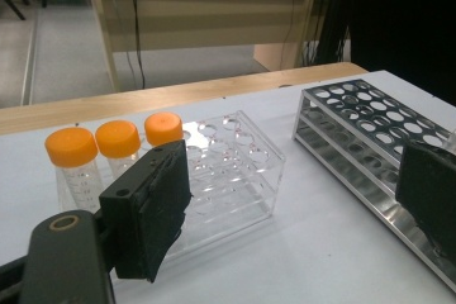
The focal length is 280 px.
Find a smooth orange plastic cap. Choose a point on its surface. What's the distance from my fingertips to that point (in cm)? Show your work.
Where the fingertips would meet: at (288, 170), depth: about 11.4 cm
Smooth orange plastic cap: at (162, 123), depth: about 15.7 cm
Forward = object depth - fingertip depth = 15.7 - 11.4 = 4.3 cm
Right of the fingertips: about -6.8 cm
Down from the fingertips: about -2.4 cm
Straight-line distance = sqrt(forward^2 + right^2 + down^2) = sqrt(4.3^2 + (-6.8)^2 + (-2.4)^2) = 8.4 cm
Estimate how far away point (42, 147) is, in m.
0.298
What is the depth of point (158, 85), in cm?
180.4
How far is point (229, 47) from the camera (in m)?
2.506
